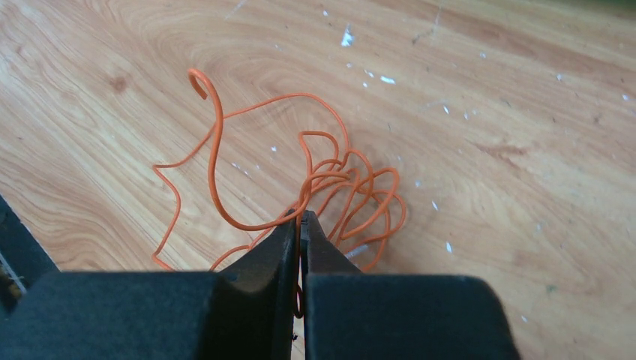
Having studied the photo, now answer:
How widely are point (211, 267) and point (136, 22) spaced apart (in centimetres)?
21.5

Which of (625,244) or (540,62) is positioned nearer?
(625,244)

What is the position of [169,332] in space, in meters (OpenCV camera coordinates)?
(-0.014, 0.015, 0.031)

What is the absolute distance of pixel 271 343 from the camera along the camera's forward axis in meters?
0.062

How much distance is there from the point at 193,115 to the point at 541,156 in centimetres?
20.5

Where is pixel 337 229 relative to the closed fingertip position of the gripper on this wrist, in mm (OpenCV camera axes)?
(17, 7, 20)

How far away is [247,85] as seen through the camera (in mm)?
214

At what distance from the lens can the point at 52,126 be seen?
0.244 metres

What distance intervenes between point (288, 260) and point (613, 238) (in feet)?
0.481

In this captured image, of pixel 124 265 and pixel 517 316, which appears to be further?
pixel 124 265

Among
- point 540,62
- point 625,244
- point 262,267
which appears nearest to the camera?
point 262,267

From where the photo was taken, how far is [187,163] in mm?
205

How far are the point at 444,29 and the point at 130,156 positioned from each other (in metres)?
0.217

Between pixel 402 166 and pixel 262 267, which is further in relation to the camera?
pixel 402 166

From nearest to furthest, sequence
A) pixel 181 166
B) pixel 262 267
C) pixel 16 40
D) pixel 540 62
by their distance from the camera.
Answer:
pixel 262 267 → pixel 540 62 → pixel 181 166 → pixel 16 40

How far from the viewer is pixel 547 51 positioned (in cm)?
17.4

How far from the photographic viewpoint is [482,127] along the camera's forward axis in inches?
6.64

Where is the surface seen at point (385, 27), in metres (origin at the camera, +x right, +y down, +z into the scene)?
(0.044, -0.096, 0.204)

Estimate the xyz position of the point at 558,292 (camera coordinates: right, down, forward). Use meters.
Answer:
(0.105, 0.049, 0.138)

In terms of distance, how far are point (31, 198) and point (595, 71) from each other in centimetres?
35.8

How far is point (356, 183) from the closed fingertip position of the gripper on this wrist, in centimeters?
4.1

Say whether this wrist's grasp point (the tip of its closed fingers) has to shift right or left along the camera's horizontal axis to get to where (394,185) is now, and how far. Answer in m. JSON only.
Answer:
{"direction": "right", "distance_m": 0.048}

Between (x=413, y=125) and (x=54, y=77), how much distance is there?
28.7 cm

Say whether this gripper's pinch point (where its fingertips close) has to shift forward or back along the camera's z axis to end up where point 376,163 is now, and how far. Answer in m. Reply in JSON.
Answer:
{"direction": "forward", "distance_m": 0.027}

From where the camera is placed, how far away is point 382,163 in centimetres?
17.5

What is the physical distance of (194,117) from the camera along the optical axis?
21.5 cm

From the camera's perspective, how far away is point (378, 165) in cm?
17.5
